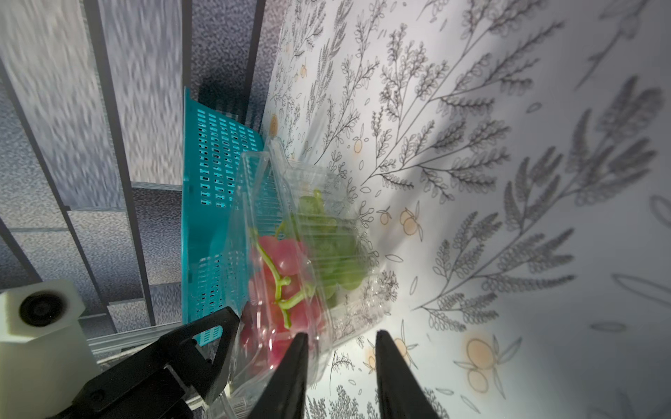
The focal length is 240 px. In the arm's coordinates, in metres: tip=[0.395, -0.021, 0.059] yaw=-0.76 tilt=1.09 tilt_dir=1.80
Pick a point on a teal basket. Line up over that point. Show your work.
Teal basket: pixel (217, 137)
Going straight down, the gripper lands at: (421, 320)
Offset right in the picture ≈ -0.249 m
Offset up in the picture ≈ 0.147 m
Picture right, in the arm's axes = (cos(yaw), sin(yaw)) = (cos(-0.76), sin(-0.76)) = (0.725, -0.689)
Picture up, in the arm's axes = (-sin(yaw), cos(yaw)) = (0.689, 0.725)
Move = offset right × picture right + offset up × picture up = -0.249 × (0.725, -0.689) + 0.147 × (0.689, 0.725) = (-0.079, 0.278) m
New position = tip + move = (0.395, -0.021) + (-0.079, 0.278) = (0.316, 0.257) m
Length of the move = √((-0.079)² + 0.278²) = 0.289 m
Lined up to begin with (within 0.02 m)? 0.289 ≥ 0.02, so no
